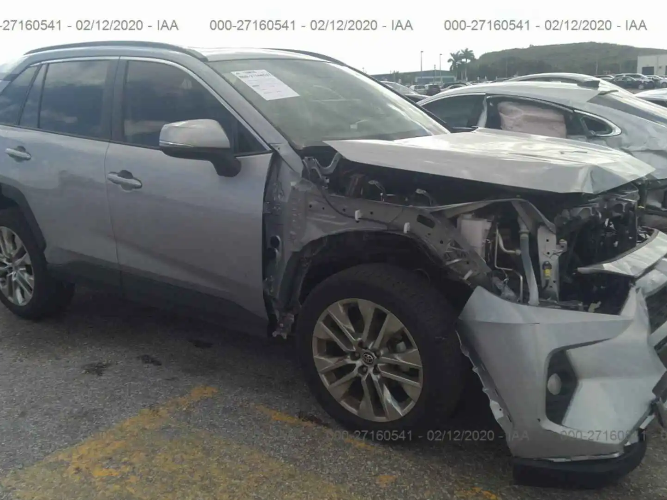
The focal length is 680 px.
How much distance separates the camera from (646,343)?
2732 millimetres

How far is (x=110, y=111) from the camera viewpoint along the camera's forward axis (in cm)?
397

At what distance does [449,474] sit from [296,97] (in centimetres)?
208

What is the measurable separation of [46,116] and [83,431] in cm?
209

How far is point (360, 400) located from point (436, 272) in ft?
2.33

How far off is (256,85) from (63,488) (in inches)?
85.6

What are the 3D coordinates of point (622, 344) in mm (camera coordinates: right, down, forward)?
(1110, 364, 2651)

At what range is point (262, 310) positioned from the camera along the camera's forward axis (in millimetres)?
3470

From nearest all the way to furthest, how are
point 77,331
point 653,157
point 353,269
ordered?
point 353,269, point 77,331, point 653,157

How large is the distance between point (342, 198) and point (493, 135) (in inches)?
44.2

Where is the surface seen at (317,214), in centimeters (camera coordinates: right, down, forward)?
(-8, -16, 319)

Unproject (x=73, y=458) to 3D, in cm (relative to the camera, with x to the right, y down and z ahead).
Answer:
(-119, 95, 308)

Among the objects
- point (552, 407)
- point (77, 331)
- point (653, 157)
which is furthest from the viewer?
point (653, 157)

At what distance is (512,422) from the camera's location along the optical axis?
104 inches

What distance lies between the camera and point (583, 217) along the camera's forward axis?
2.94m

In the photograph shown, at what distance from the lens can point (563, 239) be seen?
292 centimetres

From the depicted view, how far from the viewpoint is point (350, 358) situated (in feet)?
10.2

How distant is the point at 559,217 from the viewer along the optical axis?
9.51 feet

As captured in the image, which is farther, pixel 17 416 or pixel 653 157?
pixel 653 157

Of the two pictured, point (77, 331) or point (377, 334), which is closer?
point (377, 334)

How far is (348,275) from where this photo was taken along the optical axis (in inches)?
121

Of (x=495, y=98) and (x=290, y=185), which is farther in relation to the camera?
(x=495, y=98)

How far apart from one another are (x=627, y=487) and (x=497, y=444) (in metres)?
0.57
